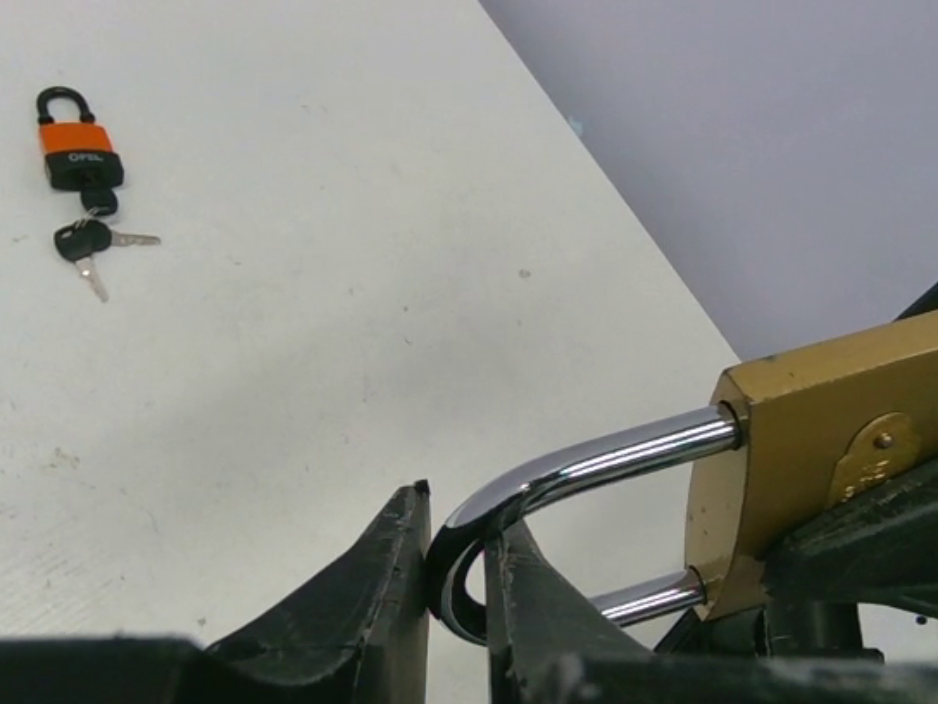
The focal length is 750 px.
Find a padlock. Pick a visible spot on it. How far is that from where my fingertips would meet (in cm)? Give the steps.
Where the fingertips would meet: at (463, 508), depth ≈ 14.9 cm
Padlock: at (83, 164), depth ≈ 49.2 cm
Forward = object depth − fingertip depth = 49.2 − 14.9 = 34.3 cm
Right of the fingertips ≈ -26.5 cm
Down from the fingertips ≈ -18.9 cm
Total distance = √(forward² + right² + down²) = √(34.3² + (-26.5)² + (-18.9)²) = 47.3 cm
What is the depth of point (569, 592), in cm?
9.4
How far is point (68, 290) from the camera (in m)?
0.48
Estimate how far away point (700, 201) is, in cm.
78.1
